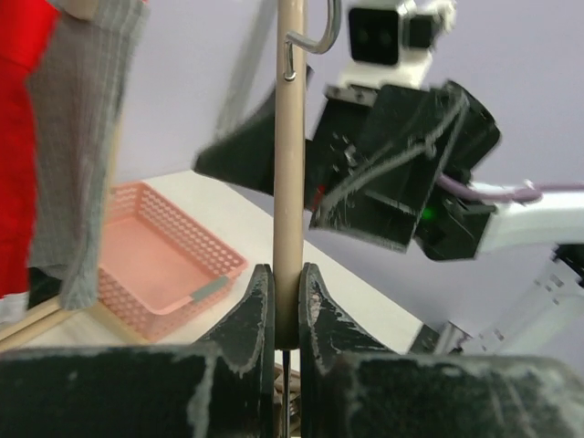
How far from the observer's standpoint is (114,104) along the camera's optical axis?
25.0 cm

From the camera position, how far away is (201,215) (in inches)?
35.66

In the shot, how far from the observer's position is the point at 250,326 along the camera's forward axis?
0.287 feet

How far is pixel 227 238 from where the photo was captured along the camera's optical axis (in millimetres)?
864

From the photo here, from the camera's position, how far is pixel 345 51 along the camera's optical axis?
876mm

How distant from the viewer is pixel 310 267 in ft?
0.43

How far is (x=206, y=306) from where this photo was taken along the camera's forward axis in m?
0.65

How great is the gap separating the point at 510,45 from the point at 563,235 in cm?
46.1

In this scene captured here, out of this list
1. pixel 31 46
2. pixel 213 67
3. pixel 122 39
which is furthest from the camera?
pixel 213 67

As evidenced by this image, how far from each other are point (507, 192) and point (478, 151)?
0.08 metres

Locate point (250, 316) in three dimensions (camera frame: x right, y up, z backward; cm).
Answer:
(-1.0, -2.3, -9.4)

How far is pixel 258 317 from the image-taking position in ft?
0.31

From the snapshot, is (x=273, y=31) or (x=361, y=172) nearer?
(x=361, y=172)

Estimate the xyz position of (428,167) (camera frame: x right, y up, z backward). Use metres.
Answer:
(0.080, 0.030, -0.231)

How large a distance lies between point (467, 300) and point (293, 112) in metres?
0.86

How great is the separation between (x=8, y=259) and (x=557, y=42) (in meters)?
0.83

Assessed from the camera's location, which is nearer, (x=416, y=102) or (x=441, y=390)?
(x=441, y=390)

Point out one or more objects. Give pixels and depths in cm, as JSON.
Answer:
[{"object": "bar", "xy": [288, 182], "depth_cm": 13.3}]
